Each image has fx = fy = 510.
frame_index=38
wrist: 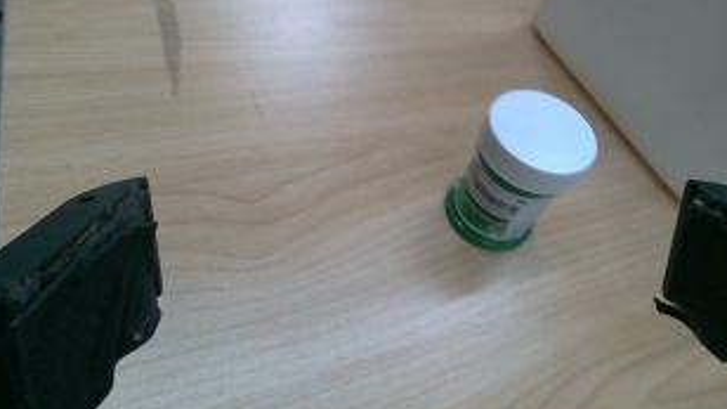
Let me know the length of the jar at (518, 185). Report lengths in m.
0.063 m.
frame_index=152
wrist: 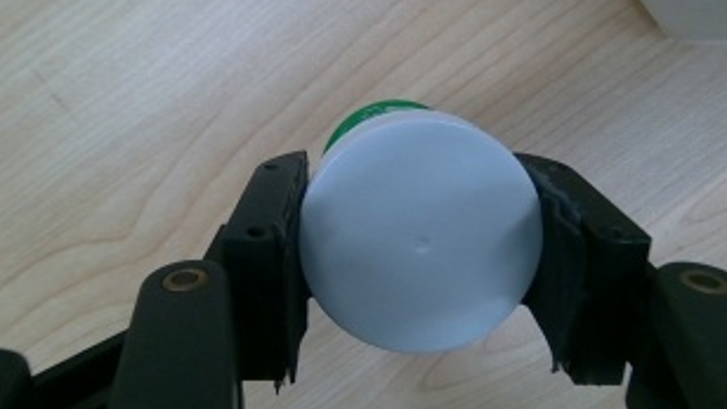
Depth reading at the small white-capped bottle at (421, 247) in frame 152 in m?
0.078 m.
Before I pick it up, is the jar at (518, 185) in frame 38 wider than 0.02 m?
Yep.
